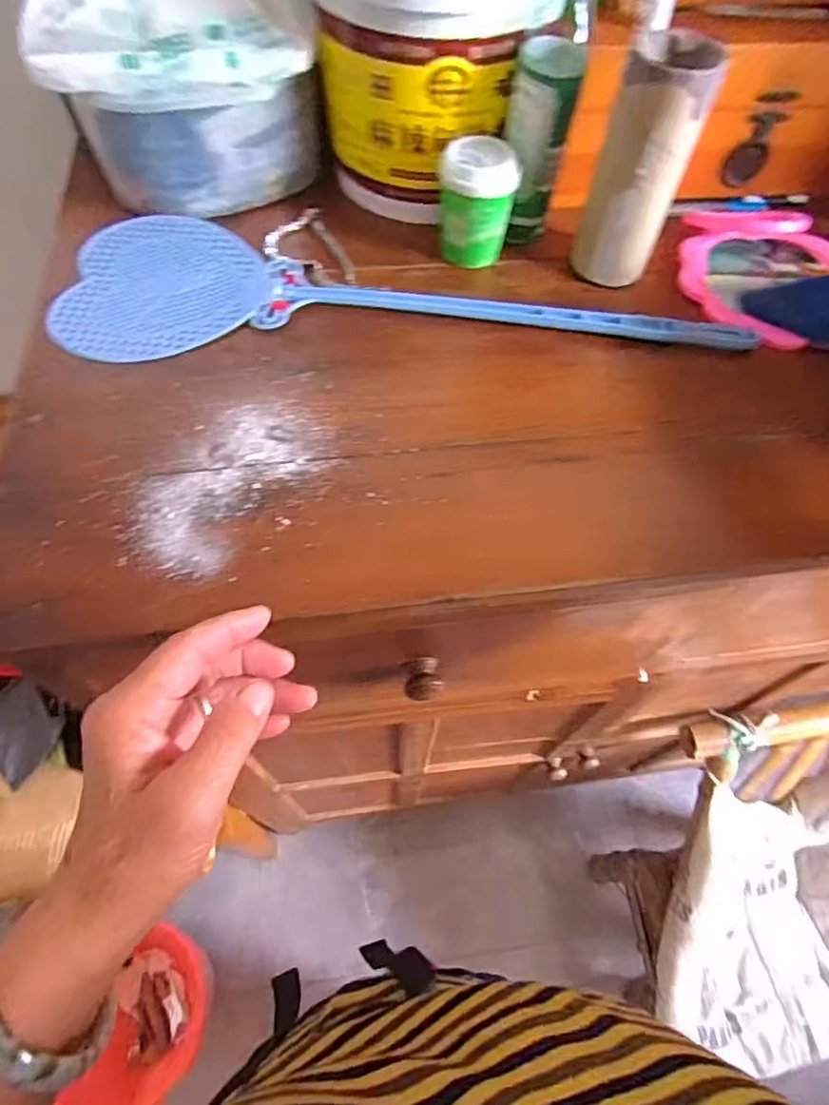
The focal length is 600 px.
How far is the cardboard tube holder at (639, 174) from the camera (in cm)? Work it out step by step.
Opposite edges: (686, 29), (601, 286)
True size ≈ 19.3 cm
Apparent size = √((686 − 601)² + (286 − 29)²) = 271 px
Depth = focal length × true size ÷ apparent size = 600 × 19.3 ÷ 271 = 42.7 cm
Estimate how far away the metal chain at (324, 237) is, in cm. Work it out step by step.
Opposite edges: (304, 209), (352, 285)
True size ≈ 7.2 cm
Apparent size = √((352 − 304)² + (285 − 209)²) = 90 px
Depth = focal length × true size ÷ apparent size = 600 × 7.2 ÷ 90 = 48.0 cm
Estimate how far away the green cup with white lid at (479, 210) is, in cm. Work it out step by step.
Opposite edges: (479, 135), (479, 269)
True size ≈ 10.3 cm
Apparent size = 269 − 135 = 134 px
Depth = focal length × true size ÷ apparent size = 600 × 10.3 ÷ 134 = 46.1 cm
